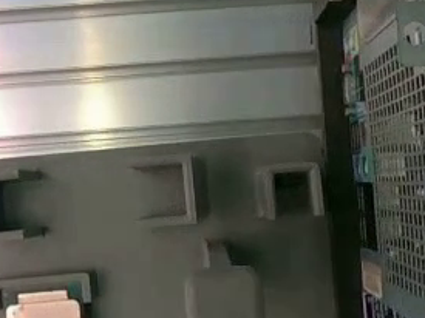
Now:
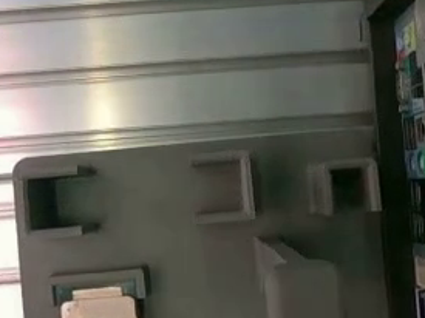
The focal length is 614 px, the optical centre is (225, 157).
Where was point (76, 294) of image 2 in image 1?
[21, 297]
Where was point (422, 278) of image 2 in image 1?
[367, 282]
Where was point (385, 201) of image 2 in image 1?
[329, 205]
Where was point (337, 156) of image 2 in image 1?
[280, 160]
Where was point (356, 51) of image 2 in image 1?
[306, 54]
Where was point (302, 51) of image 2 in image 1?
[251, 54]
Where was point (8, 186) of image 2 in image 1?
out of view
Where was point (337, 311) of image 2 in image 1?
[253, 317]
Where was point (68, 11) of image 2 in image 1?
[18, 15]
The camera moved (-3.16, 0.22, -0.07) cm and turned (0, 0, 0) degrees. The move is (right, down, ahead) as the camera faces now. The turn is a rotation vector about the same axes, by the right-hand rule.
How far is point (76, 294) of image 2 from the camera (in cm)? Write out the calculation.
Same point in image 1: (21, 297)
Lens distortion: small
With the camera's turn undone = (21, 297) rotated by (0, 0, 0) degrees = (21, 297)
Disparity in x = 21 − 76 = -55 px
Pixels from centre = 21 − 225 = -204 px
Depth = (focal length × move right − pixels from centre × move ahead) / disparity = (614 × (-3.16) − (-204) × (-0.07)) / (-55) = (-1940.24 − 14.28) / (-55) = -1954.52 / (-55) = 35.5 cm
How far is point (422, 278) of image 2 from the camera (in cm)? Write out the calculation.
Same point in image 1: (367, 282)
Lens distortion: small
With the camera's turn undone = (367, 282) rotated by (0, 0, 0) degrees = (367, 282)
Disparity in x = 367 − 422 = -55 px
Pixels from centre = 367 − 225 = 142 px
Depth = (focal length × move right − pixels from centre × move ahead) / disparity = (614 × (-3.16) − 142 × (-0.07)) / (-55) = (-1940.24 − (-9.94)) / (-55) = -1930.3 / (-55) = 35.1 cm
